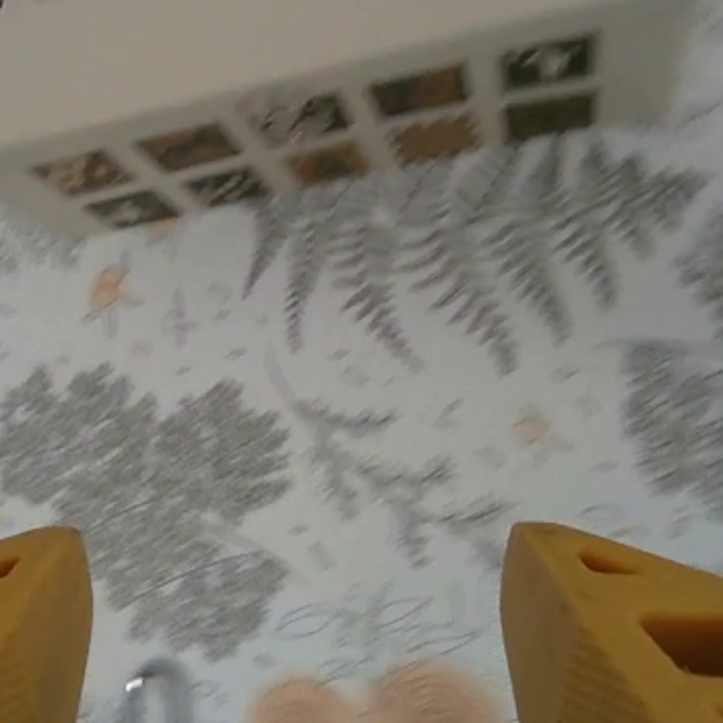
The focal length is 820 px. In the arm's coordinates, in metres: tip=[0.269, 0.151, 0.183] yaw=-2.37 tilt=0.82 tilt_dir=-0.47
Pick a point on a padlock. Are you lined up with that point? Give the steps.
Padlock: at (170, 717)
Going straight down, the gripper lands at: (480, 541)
Error right in the image ≈ -0.102 m
Error up in the image ≈ -0.054 m
Image right, in the arm's axes = (cos(yaw), sin(yaw)) = (cos(-2.37), sin(-2.37)) = (-0.717, -0.697)
Image up, in the arm's axes = (-sin(yaw), cos(yaw)) = (0.697, -0.717)
Move = error right · image right + error up · image up = -0.102 · (-0.717, -0.697) + (-0.054) · (0.697, -0.717) = (0.035, 0.110) m
Goal = tip + move = (0.269, 0.151) + (0.035, 0.110) = (0.304, 0.261) m
Length of the move = √(0.035² + 0.110²) = 0.115 m
Lined up (within 0.02 m)? 0.115 ≥ 0.02, so no
